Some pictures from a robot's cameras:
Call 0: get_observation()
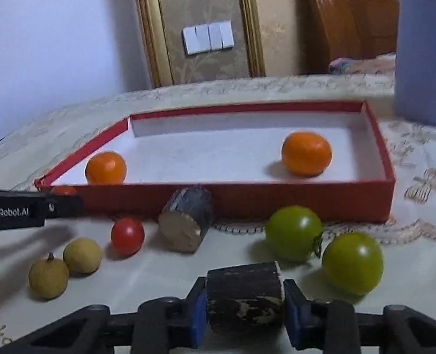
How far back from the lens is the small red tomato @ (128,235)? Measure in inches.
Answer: ~8.9 inches
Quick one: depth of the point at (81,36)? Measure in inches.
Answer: ~38.3 inches
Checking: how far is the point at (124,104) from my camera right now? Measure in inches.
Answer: ~28.1 inches
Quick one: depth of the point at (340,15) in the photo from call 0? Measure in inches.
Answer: ~45.5 inches
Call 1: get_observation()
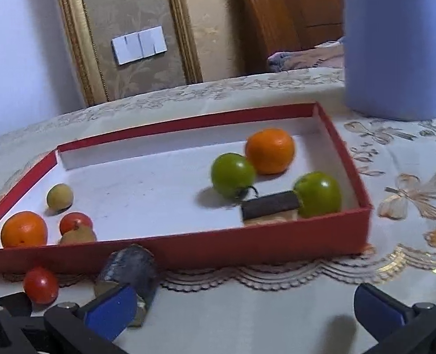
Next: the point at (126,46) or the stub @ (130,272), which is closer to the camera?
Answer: the stub @ (130,272)
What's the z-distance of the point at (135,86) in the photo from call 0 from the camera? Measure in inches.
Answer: ~43.8 inches
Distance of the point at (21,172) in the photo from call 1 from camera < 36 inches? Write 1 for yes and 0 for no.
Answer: 1
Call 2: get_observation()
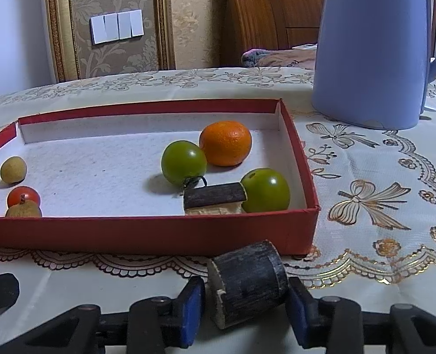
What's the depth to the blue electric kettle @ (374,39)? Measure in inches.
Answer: ~12.6 inches
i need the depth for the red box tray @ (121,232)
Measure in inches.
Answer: ~7.0 inches
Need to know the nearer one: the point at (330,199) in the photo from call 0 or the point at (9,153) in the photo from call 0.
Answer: the point at (330,199) in the photo from call 0
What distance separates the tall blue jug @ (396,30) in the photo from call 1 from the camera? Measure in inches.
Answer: ~12.1 inches
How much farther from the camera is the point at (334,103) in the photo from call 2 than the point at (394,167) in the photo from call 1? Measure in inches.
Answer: 4.7 inches
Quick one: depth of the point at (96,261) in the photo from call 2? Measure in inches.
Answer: ~7.5 inches
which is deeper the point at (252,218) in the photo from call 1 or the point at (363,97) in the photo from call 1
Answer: the point at (363,97) in the photo from call 1
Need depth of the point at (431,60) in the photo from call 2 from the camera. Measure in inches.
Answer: ~14.1 inches
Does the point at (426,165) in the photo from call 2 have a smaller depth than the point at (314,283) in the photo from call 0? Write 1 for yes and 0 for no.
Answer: 0
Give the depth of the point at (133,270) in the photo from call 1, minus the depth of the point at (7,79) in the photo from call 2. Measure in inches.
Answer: -27.1 inches
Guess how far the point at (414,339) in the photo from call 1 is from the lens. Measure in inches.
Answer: ~2.4 inches
